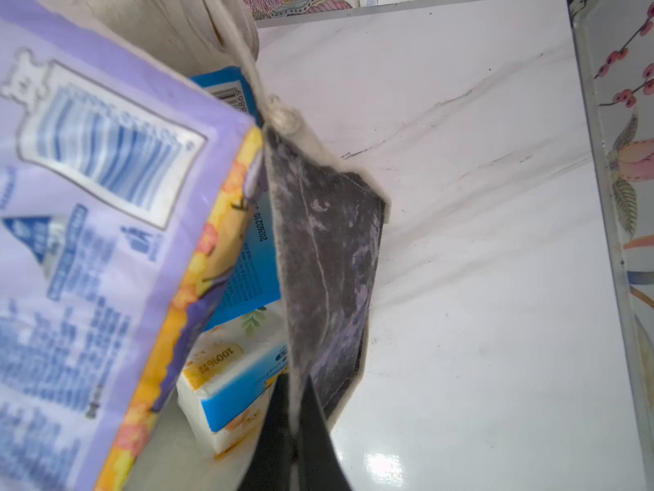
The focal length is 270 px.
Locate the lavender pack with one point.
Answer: (57, 233)
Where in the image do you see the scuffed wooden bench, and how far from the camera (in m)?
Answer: Not in this picture
